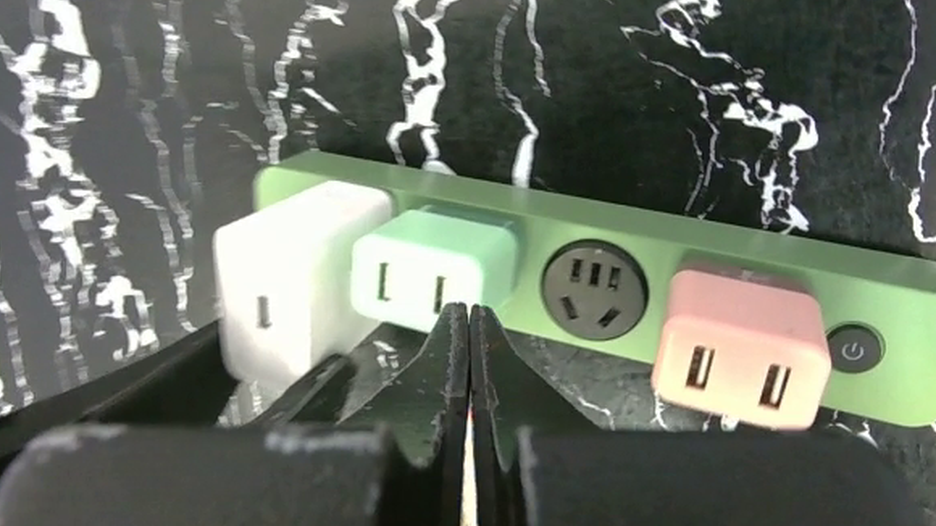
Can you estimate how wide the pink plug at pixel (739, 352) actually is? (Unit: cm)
Approx. 4.0 cm.
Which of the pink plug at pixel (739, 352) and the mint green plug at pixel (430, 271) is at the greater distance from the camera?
The mint green plug.
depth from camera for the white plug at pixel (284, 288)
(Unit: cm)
Approx. 18.5 cm.
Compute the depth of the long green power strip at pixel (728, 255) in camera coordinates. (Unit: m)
Approx. 0.195 m.
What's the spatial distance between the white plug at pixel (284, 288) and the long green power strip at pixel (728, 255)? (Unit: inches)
Approx. 5.3 in.
